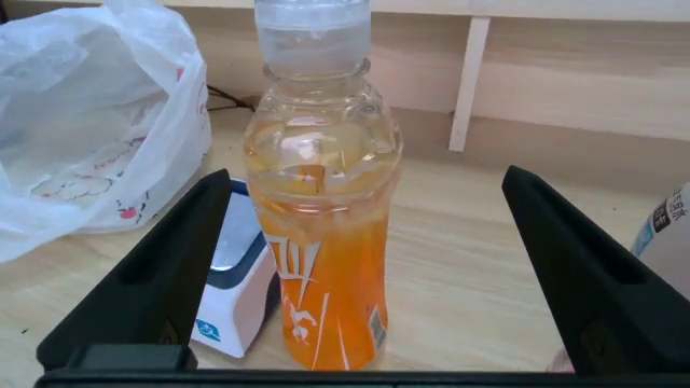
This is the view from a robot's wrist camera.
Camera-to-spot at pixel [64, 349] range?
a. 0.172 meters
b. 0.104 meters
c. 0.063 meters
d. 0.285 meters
c. 0.063 meters
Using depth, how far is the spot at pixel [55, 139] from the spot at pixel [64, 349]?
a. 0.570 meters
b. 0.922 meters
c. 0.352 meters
a. 0.570 meters
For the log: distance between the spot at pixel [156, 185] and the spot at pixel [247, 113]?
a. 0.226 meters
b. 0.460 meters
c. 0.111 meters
a. 0.226 meters
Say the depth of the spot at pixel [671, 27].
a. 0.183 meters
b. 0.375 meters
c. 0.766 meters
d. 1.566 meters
b. 0.375 meters
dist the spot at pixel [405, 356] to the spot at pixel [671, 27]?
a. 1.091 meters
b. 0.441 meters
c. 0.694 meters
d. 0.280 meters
b. 0.441 meters
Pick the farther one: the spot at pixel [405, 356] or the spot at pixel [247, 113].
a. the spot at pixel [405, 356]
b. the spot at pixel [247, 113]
b. the spot at pixel [247, 113]
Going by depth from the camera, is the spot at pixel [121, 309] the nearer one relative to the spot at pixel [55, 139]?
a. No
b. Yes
b. Yes
